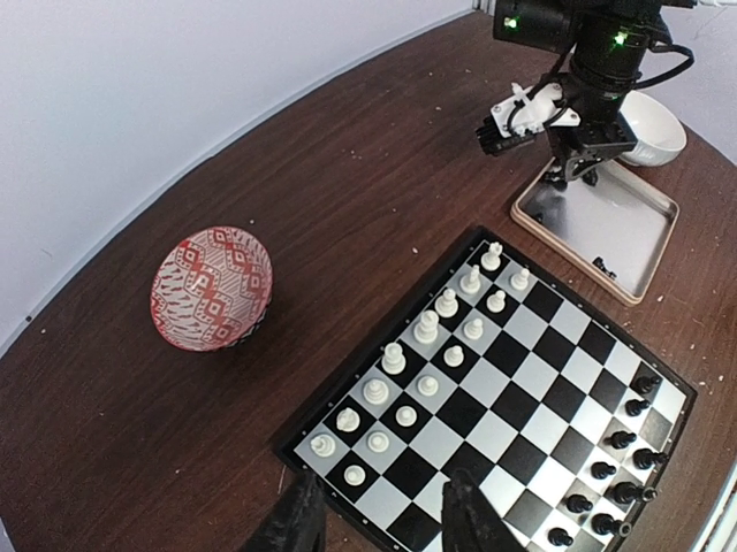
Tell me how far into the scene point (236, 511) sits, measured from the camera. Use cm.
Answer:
27.7 centimeters or so.
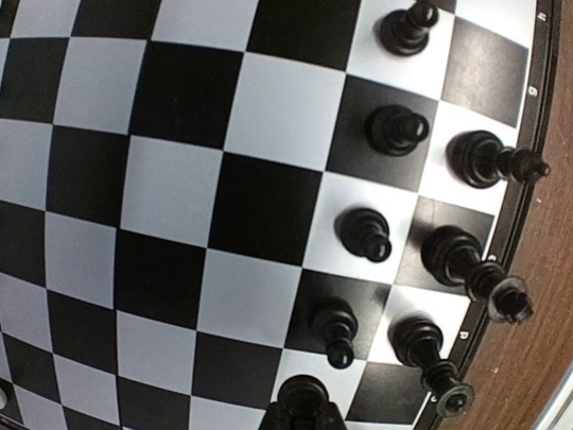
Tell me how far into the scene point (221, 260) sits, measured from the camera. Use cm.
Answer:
11.5 centimeters or so.
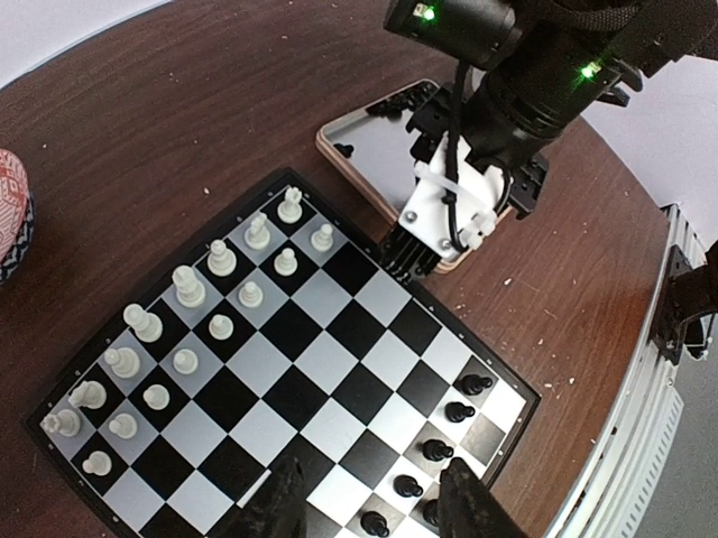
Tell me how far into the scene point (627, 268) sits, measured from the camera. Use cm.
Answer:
40.3 centimeters or so.
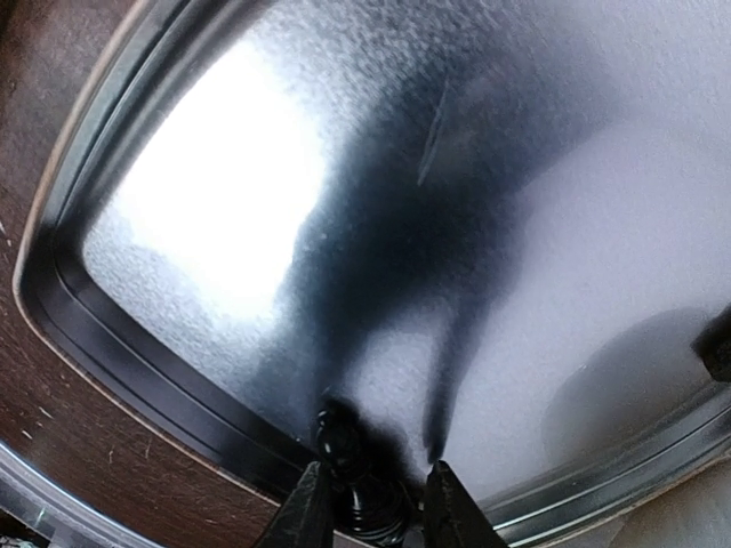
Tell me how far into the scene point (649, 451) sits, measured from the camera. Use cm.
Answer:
9.4 centimeters or so.
